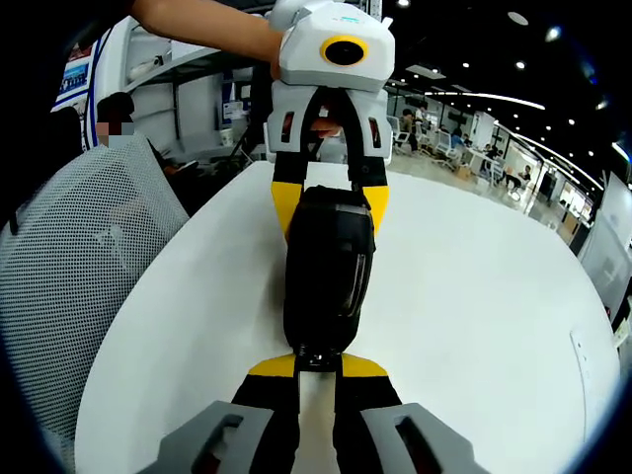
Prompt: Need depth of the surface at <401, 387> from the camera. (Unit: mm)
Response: 108 millimetres or so.

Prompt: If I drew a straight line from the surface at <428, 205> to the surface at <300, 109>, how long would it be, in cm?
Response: I'd say 27.4 centimetres.

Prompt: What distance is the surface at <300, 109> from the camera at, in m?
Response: I'd say 0.128 metres.

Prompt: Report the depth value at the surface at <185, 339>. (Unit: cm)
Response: Roughly 12.0 centimetres.

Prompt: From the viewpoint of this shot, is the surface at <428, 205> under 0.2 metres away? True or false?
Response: false

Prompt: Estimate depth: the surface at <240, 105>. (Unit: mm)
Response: Around 1568 millimetres.

